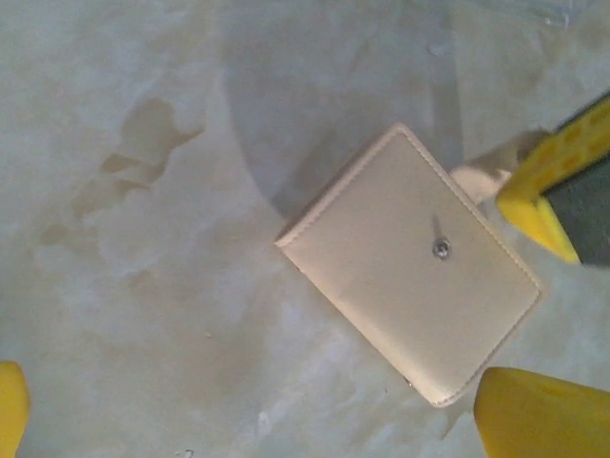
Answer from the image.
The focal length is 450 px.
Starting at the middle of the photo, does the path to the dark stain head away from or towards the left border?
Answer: towards
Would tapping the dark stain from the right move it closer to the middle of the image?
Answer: no
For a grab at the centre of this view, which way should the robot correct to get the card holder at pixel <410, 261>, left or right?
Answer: right
